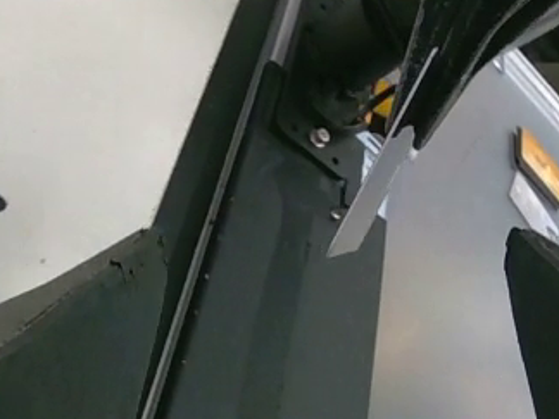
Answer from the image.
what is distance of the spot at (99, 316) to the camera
11.4 centimeters
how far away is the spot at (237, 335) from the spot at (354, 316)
9.7 centimeters
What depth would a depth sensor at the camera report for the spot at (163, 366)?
33.8 centimeters
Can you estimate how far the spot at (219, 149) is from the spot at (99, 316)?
30.8 centimeters
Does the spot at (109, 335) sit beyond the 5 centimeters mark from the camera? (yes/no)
yes
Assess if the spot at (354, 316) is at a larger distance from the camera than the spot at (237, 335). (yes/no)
yes
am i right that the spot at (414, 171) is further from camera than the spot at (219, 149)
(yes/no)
yes
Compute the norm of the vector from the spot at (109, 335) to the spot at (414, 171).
46.6 centimeters
